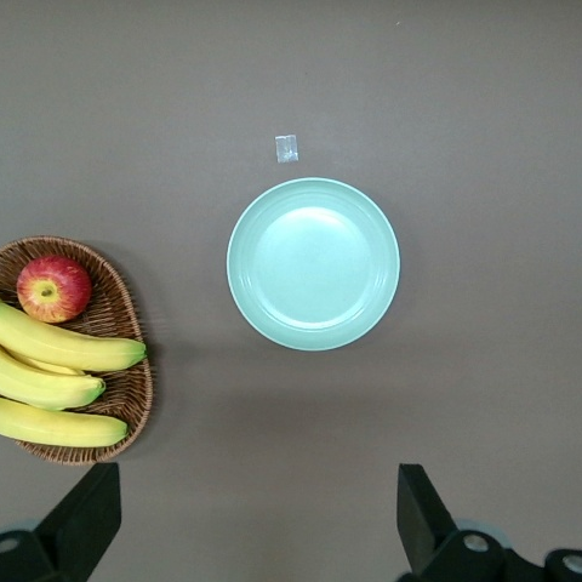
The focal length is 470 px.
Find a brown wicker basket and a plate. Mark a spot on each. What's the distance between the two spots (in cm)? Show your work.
Brown wicker basket: pixel (109, 314), depth ≈ 56.5 cm
Plate: pixel (312, 251), depth ≈ 55.5 cm
Gap across the image ≈ 25.5 cm
Depth gap = 56.5 - 55.5 = 1.0 cm
Distance = √(gap across the image² + depth gap²) = √(25.5² + 1.0²) = 25.5 cm
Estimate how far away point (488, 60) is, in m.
0.53
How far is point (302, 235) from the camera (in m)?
0.55
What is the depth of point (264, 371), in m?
0.58
